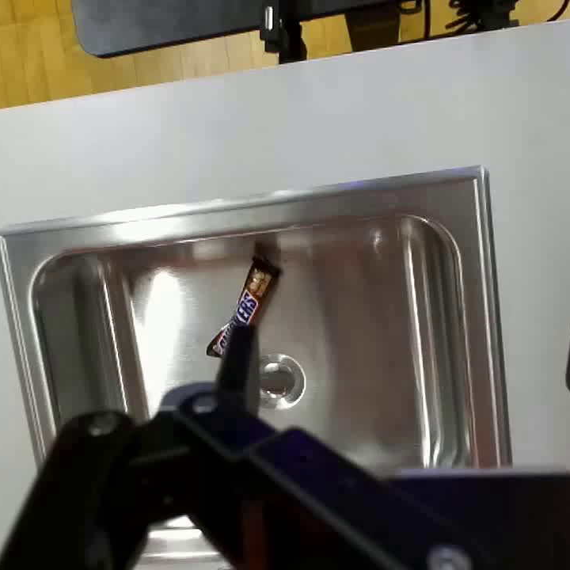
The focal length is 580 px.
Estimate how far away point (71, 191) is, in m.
0.61
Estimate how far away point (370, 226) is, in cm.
63.5
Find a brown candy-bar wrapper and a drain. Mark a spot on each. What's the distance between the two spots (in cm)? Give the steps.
Brown candy-bar wrapper: pixel (263, 274), depth ≈ 65.5 cm
Drain: pixel (280, 381), depth ≈ 68.2 cm
Difference in the image plane ≈ 12.6 cm
Depth difference = 68.2 − 65.5 = 2.7 cm
Distance = √(difference in the image plane² + depth difference²) = √(12.6² + 2.7²) = 12.9 cm
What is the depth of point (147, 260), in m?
0.67
